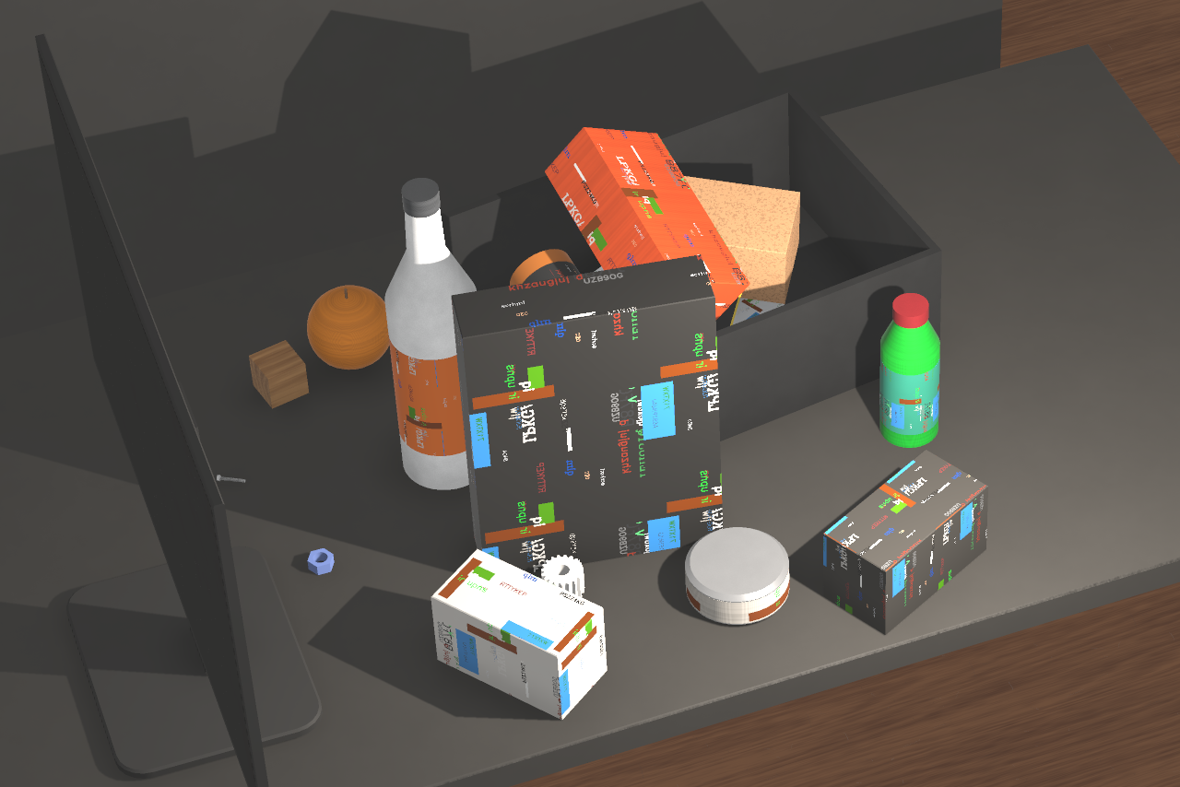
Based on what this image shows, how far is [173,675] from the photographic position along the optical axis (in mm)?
3153

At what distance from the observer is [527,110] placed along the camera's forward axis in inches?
149.84

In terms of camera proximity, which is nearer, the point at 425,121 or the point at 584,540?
the point at 584,540

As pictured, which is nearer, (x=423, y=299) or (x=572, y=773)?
(x=423, y=299)

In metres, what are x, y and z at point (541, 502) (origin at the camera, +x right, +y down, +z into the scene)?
(-0.039, 0.089, 3.180)

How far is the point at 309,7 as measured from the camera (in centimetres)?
363.3

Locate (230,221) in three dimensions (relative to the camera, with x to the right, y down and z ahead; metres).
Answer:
(-0.346, -0.166, 3.766)

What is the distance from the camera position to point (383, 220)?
12.575ft

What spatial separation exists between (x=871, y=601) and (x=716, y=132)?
0.528 meters

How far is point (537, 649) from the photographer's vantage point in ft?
10.072

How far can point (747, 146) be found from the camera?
3.503 m

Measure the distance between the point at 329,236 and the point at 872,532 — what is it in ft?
2.865

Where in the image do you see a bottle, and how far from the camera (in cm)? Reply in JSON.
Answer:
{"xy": [427, 345], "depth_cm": 319.5}

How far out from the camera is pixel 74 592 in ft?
10.635

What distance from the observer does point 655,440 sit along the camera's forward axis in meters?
3.157

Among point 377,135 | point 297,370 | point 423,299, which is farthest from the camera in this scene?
point 377,135

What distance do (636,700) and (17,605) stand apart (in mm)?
527

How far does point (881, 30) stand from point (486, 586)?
3.308 ft
